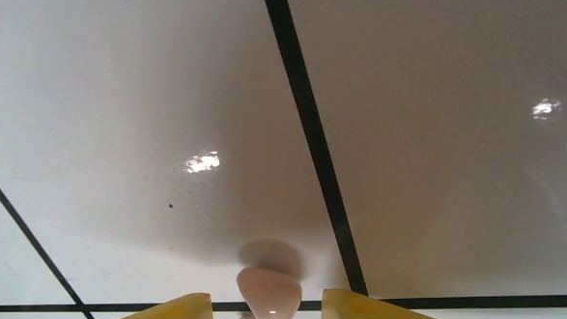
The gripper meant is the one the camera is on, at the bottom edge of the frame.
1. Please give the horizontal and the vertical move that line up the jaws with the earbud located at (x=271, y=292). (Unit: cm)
0.1 cm to the right, 0.4 cm up
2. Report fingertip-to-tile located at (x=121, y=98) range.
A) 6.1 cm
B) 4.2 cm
A
